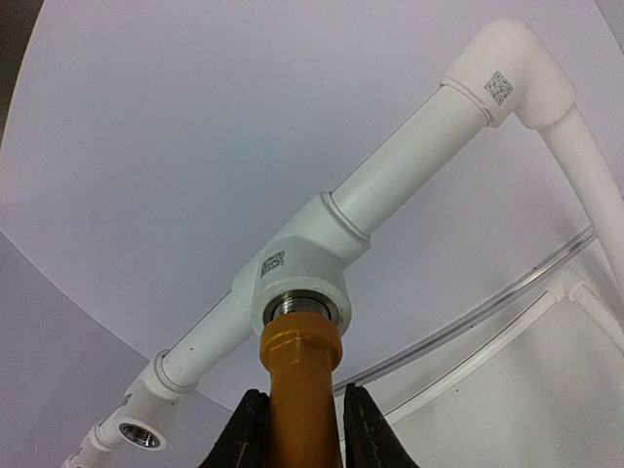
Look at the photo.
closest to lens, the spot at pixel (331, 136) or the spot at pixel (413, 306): spot at pixel (331, 136)
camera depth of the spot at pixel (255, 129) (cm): 43.4
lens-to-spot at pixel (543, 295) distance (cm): 40.7
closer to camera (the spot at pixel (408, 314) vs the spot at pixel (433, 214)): spot at pixel (433, 214)
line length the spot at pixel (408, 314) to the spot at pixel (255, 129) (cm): 40.1
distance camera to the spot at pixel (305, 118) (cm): 41.7
